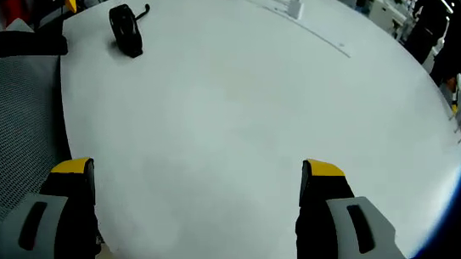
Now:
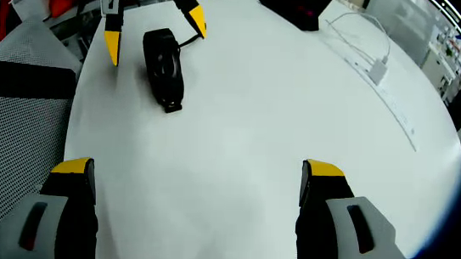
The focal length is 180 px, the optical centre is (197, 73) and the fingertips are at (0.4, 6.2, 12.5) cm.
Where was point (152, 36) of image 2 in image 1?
[115, 10]
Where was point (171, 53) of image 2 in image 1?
[131, 16]
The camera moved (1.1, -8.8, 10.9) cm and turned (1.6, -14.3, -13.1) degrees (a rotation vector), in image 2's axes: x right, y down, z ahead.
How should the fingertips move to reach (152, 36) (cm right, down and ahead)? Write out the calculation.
Same point in image 1: (115, 10)
Lens distortion: too large to triangulate
Depth by eye ~ 22.7 cm
Right of the camera ~ -5.9 cm
Down from the camera ~ -4.7 cm
Offset = (right, down, depth) - fingertips = (-5.9, -4.7, 22.7) - (0.4, 6.2, 12.5) = (-6.3, -10.9, 10.2) cm
Between the fingers? no
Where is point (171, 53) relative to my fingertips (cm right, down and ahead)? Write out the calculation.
Same point in image 1: (131, 16)
Lens distortion: too large to triangulate
Depth by eye ~ 22.4 cm
Right of the camera = (x - centre x) * depth / focal length = (171 - 197) * 22.4 / 180 = -3.2 cm
Down from the camera = (y - centre y) * depth / focal length = (53 - 73) * 22.4 / 180 = -2.5 cm
Offset = (right, down, depth) - fingertips = (-3.2, -2.5, 22.4) - (0.4, 6.2, 12.5) = (-3.6, -8.7, 9.9) cm
Between the fingers? no
